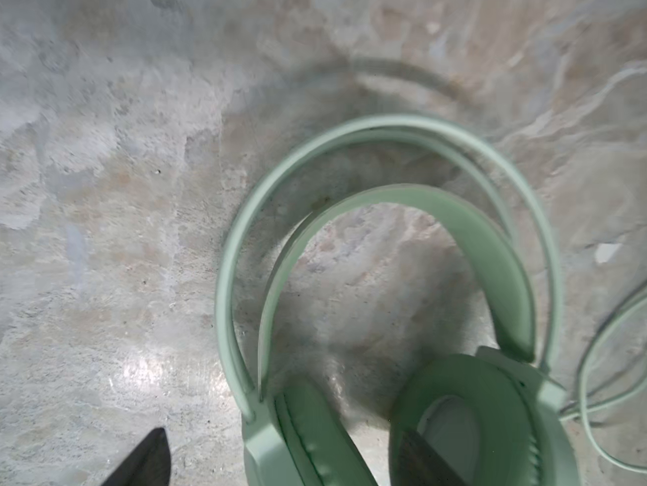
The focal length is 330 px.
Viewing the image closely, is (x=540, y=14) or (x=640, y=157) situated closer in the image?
(x=540, y=14)

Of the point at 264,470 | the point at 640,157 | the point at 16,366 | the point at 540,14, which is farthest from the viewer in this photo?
the point at 640,157

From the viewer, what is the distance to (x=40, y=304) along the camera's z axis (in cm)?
16.6

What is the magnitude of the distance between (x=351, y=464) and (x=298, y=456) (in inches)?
0.93

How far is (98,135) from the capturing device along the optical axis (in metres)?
0.16

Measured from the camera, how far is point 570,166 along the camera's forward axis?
23.6 centimetres

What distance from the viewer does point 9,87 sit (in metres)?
0.14

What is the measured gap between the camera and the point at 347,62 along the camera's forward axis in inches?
7.25

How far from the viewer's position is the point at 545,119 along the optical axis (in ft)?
0.73

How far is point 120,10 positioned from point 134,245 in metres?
0.11

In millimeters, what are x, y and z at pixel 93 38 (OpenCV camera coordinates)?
(-110, -92, 150)

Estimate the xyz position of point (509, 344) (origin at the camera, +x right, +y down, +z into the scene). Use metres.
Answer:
(0.103, 0.053, 0.201)

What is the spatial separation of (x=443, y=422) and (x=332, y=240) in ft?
0.40

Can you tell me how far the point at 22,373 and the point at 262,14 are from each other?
0.23m

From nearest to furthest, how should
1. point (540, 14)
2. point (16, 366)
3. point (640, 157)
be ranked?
point (16, 366) → point (540, 14) → point (640, 157)

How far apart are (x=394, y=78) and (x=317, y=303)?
12.8 cm

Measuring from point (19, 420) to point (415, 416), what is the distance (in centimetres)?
24.3

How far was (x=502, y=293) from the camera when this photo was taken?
0.648 ft

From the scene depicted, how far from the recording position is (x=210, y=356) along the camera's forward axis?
199mm

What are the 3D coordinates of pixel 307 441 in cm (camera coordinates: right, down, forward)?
(-0.8, 8.5, 15.1)

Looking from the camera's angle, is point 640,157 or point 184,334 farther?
point 640,157

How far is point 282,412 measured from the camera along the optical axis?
6.41 inches

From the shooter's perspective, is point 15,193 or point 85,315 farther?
point 85,315
